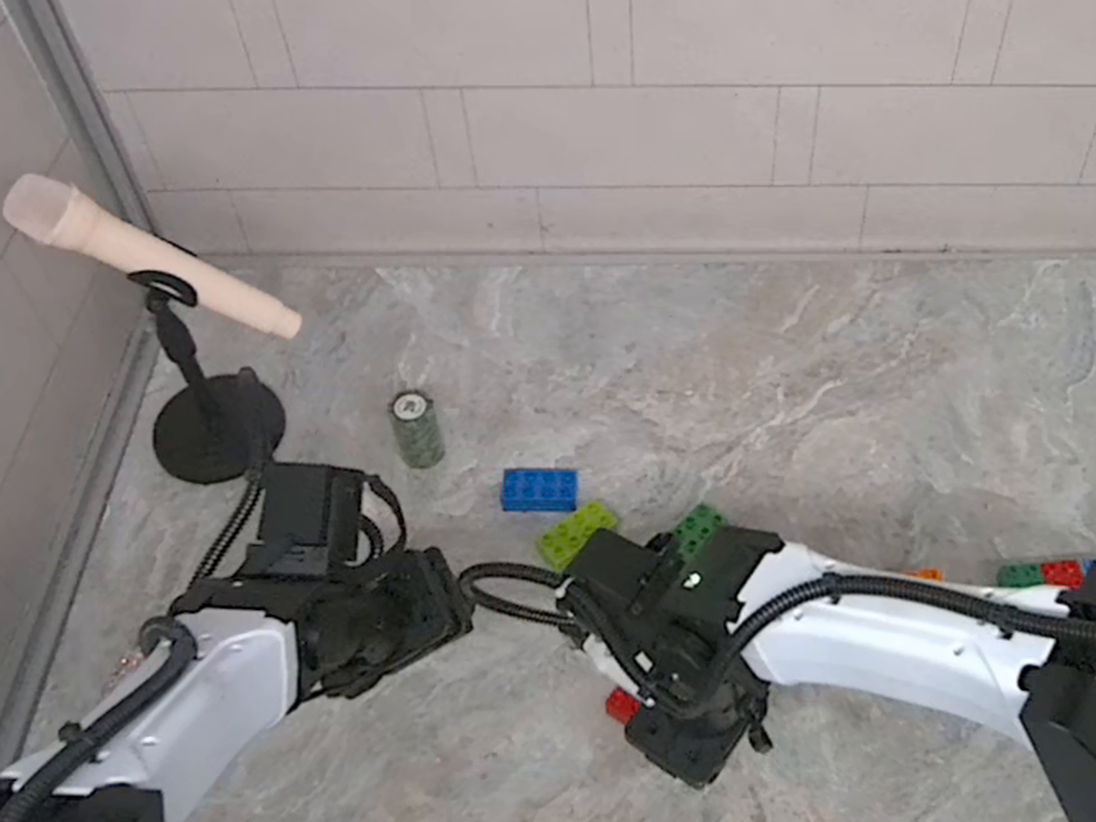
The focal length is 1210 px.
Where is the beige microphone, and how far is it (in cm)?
(45, 204), 84.4 cm
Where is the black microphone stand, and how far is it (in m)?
(219, 430), 1.059 m
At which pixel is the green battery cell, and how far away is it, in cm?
(414, 415), 101.2 cm
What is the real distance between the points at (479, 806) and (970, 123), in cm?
73.0
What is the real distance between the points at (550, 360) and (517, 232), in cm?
16.9
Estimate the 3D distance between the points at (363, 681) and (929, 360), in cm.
59.4
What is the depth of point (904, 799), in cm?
87.3
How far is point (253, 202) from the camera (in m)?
1.196
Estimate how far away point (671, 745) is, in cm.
79.1
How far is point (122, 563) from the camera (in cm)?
98.6
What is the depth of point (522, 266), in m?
1.200
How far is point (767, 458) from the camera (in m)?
1.060
